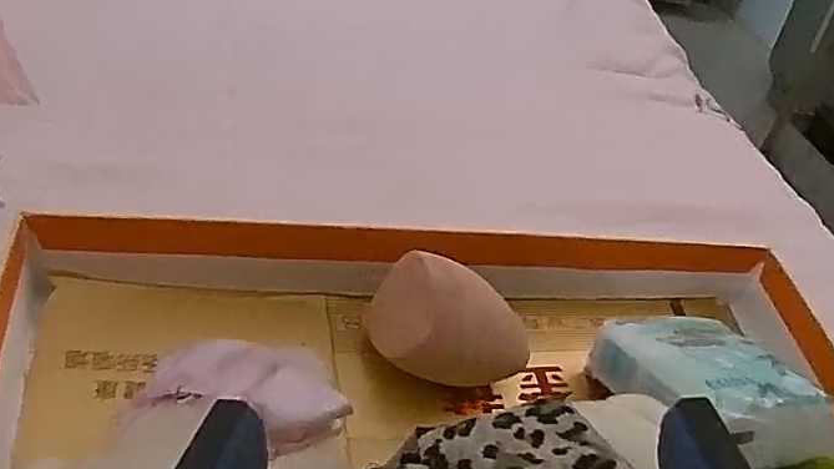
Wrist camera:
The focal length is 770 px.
Which side of the tissue pack seen at (708, 372) would I tap, left or right as seen in the image, to move it farther from the beige egg-shaped sponge seen at (443, 334)? Left.
After rotating the photo 90 degrees clockwise, is the tissue pack seen at (708, 372) higher or lower than the beige egg-shaped sponge seen at (443, 334)? Lower.
